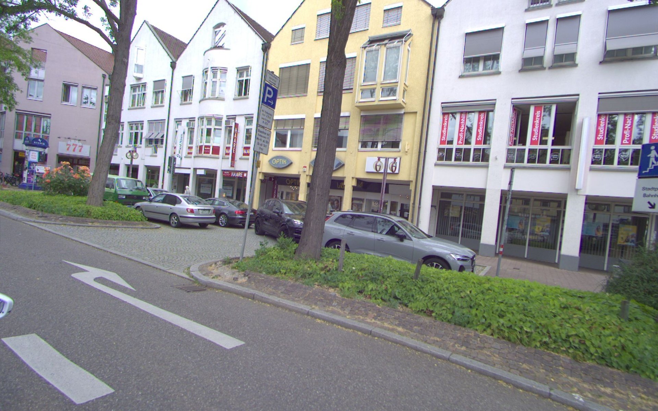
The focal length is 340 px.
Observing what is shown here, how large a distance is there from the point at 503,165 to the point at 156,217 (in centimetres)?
1591

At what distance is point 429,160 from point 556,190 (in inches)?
221

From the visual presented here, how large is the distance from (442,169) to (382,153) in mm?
3393

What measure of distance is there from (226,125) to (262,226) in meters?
12.7

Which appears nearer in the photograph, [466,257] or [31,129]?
[466,257]

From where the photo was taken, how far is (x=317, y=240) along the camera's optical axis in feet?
24.2

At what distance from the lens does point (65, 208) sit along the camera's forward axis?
464 inches

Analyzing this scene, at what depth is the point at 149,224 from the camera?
525 inches

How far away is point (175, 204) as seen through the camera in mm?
14781

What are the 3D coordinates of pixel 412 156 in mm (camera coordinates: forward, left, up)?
(17760, -4305, 2962)

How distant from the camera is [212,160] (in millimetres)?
25237

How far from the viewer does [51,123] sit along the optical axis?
35748 mm

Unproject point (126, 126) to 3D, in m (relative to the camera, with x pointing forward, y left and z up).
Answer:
(31.88, 19.22, 7.98)

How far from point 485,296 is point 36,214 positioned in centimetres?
1347

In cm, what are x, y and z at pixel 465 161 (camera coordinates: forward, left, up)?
(1953, -777, 293)

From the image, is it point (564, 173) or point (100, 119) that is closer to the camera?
point (564, 173)

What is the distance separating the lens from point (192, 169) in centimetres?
2672

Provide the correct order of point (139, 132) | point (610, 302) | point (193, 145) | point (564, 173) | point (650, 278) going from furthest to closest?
point (139, 132) > point (193, 145) > point (564, 173) > point (650, 278) > point (610, 302)

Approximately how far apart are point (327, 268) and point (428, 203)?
11.8m

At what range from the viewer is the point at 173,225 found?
579 inches

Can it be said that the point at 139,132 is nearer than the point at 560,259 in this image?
No

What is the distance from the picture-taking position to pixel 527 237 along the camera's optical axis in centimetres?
1709

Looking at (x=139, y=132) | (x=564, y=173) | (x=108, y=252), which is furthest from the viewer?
(x=139, y=132)
